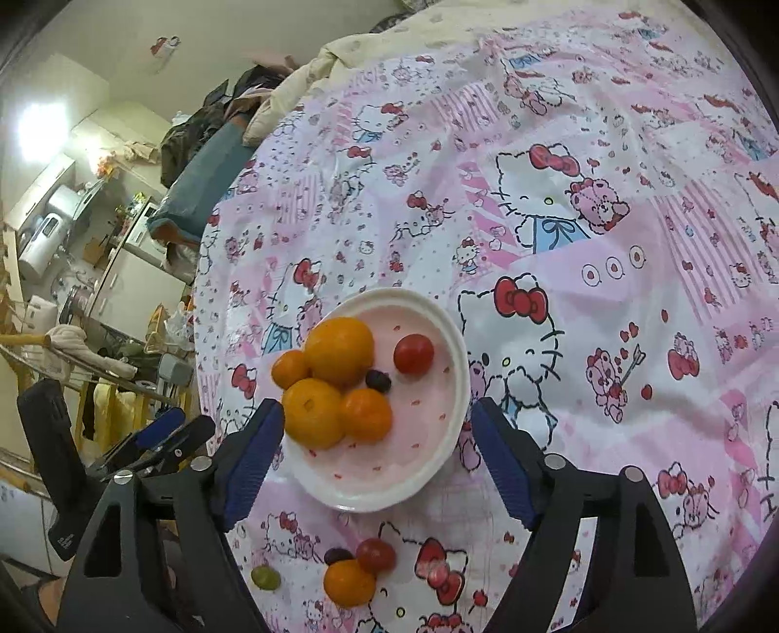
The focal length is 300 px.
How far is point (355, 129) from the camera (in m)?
0.429
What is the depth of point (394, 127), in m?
0.397
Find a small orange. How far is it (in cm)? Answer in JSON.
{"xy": [366, 412], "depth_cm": 22.5}
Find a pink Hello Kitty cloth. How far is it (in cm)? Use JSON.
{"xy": [569, 181], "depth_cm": 20.8}
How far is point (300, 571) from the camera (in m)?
0.216
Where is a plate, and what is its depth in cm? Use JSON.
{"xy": [355, 477], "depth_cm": 23.1}
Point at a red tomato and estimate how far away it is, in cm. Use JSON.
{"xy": [412, 357], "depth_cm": 23.1}
